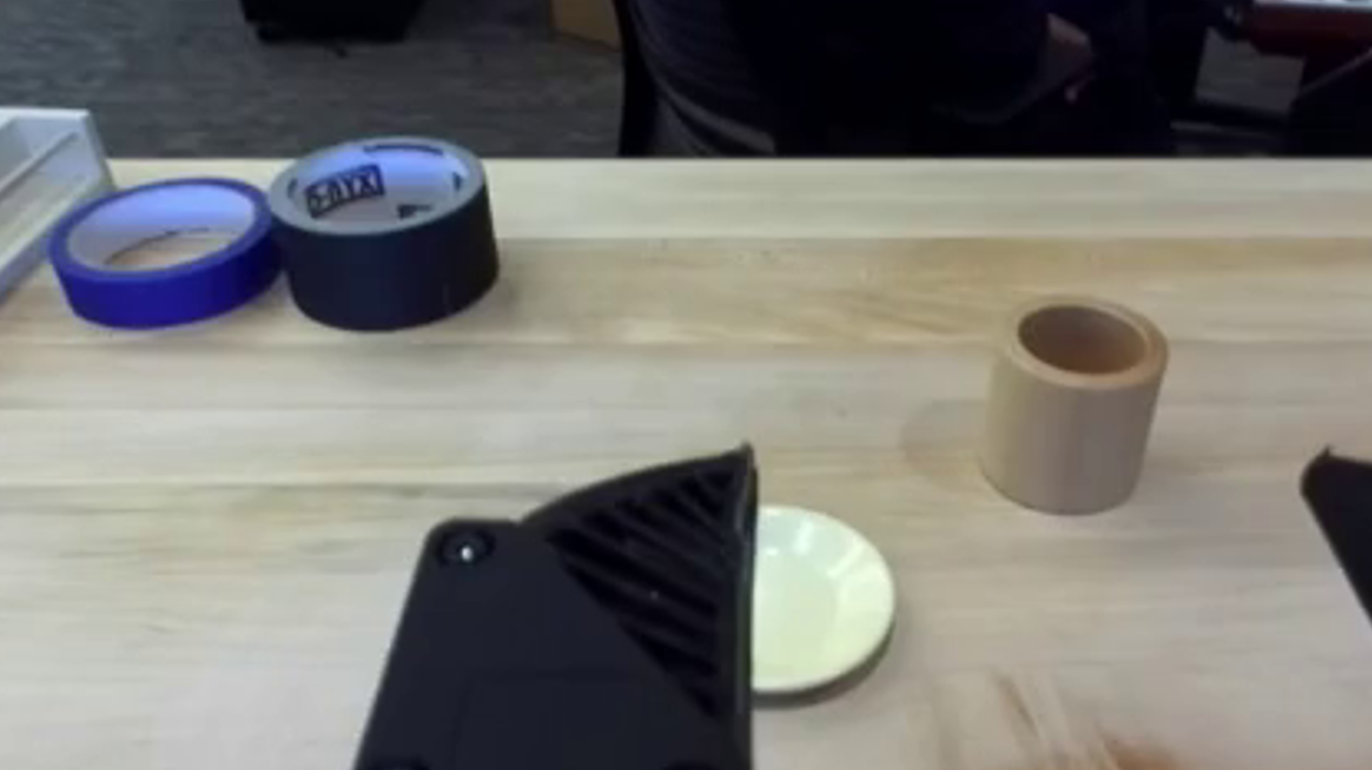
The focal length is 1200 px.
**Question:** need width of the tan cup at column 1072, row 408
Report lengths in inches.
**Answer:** Close to 2.2in.

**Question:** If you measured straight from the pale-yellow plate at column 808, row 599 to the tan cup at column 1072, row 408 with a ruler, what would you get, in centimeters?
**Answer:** Around 10.9cm, point to point.

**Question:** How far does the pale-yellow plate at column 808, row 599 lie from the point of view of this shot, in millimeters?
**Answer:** 391mm or so.

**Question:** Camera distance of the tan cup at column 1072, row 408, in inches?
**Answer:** Looks like 15.9in.

